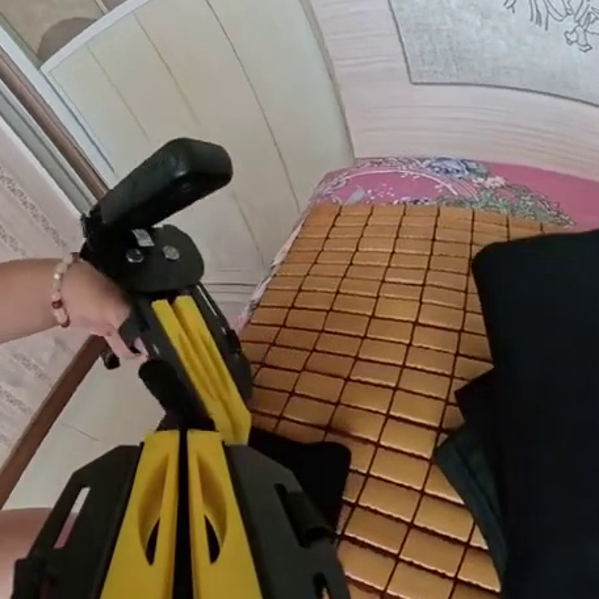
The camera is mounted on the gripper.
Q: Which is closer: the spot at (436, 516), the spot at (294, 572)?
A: The spot at (294, 572), it seems.
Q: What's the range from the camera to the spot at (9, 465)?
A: Its depth is about 0.865 meters.
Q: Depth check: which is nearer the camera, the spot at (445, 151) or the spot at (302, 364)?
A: The spot at (302, 364) is closer.
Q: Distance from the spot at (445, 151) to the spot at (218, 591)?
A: About 0.630 meters apart.
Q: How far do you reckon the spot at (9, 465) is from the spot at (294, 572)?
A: 1.326 meters
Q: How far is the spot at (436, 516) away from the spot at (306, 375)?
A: Close to 0.153 meters.
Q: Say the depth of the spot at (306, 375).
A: It's roughly 0.311 meters from the lens.
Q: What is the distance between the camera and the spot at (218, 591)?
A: I'd say 0.053 meters.
